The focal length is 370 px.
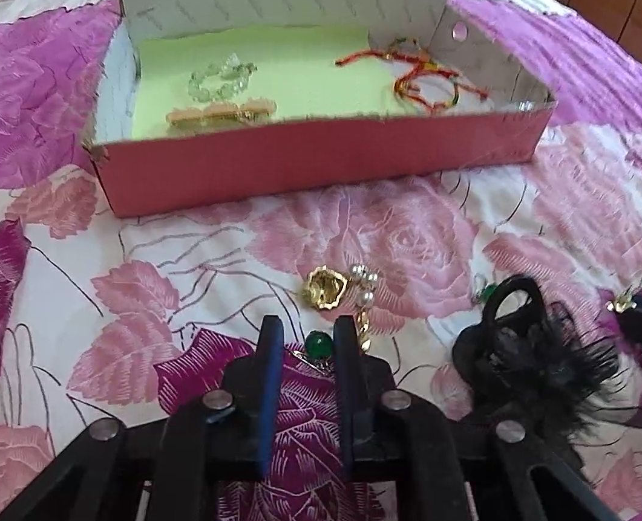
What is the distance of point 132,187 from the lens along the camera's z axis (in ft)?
0.482

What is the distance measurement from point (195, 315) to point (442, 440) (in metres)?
0.103

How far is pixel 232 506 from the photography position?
9.9cm

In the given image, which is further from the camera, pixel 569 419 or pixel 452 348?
pixel 452 348

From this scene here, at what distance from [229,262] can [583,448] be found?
0.180 metres

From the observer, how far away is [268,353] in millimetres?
98

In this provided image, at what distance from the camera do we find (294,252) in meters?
0.164

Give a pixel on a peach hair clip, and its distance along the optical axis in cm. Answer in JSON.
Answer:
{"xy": [221, 115], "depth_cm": 20.1}

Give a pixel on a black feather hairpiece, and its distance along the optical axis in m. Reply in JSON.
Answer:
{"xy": [523, 367], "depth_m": 0.111}

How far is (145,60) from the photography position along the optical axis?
231 mm

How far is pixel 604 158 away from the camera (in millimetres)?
253

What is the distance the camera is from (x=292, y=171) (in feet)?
0.555

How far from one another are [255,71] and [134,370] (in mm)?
223

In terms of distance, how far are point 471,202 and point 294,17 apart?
0.197 meters

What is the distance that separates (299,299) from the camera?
152 millimetres

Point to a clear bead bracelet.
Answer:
[219,77]

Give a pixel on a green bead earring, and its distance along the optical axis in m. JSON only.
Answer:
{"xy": [319, 344], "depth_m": 0.134}

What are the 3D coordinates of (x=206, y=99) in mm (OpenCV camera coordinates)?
(-75, -106, 220)

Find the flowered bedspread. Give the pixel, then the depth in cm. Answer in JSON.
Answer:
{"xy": [8, 246], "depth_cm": 13.1}

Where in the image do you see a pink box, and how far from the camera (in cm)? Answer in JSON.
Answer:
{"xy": [324, 154], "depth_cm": 16.5}

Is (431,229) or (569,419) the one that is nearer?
(569,419)

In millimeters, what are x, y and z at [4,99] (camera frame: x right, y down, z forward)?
(-250, -124, 192)

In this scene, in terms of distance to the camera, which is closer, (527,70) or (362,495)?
(362,495)
